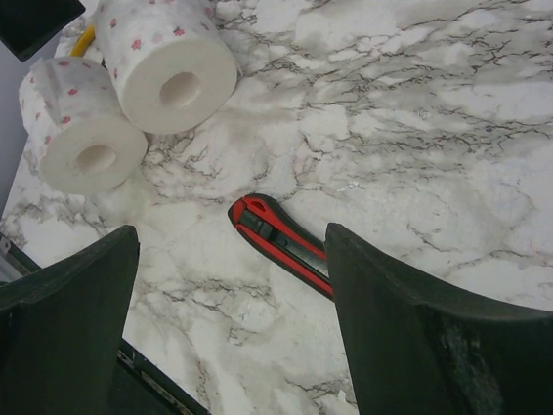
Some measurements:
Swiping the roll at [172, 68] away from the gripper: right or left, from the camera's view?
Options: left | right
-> left
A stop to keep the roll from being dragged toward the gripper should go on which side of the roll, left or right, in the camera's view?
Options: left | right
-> right
